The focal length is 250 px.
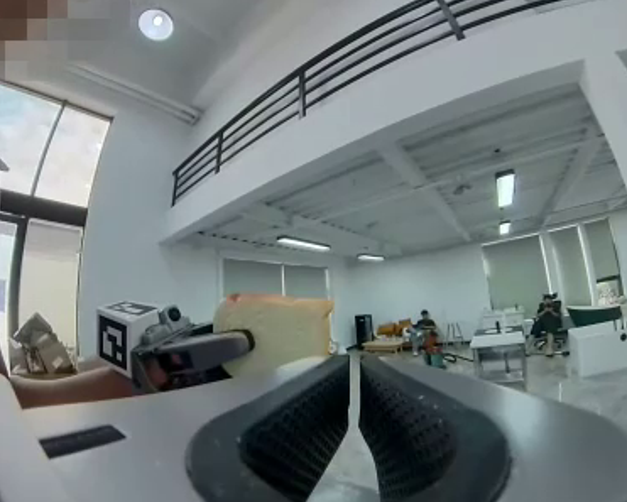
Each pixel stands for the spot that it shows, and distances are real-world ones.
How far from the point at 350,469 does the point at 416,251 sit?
4.74m

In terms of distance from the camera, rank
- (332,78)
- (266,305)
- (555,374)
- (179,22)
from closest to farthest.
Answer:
(266,305) → (332,78) → (555,374) → (179,22)

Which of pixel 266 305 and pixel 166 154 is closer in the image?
pixel 266 305

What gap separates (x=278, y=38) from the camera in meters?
2.90

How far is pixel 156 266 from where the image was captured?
387.4 centimetres

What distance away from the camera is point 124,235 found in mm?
3532

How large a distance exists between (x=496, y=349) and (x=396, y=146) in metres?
2.84

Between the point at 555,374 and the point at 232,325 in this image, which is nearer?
the point at 232,325

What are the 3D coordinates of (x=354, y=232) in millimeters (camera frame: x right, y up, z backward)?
(750, 343, -4690)

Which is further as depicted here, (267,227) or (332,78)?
(267,227)

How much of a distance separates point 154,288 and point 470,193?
4.94 meters

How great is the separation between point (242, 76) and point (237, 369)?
4.26 meters

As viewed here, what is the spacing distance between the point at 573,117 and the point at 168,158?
567.6 centimetres

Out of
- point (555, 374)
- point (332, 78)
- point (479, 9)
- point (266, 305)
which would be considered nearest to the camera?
point (266, 305)

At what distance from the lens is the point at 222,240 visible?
4.79 meters

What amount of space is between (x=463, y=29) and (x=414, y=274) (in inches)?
203.89

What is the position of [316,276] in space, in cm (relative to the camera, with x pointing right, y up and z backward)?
(8.1, -65.9, -661.3)

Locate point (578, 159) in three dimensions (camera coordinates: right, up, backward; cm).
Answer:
(298.7, 100.4, -187.0)

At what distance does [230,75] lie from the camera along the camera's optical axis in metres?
3.55

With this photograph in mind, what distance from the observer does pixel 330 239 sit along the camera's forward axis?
4.90 m

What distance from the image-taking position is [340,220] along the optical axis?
4.05m

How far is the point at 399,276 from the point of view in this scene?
5.89 m

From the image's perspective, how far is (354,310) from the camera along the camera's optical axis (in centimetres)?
646.4
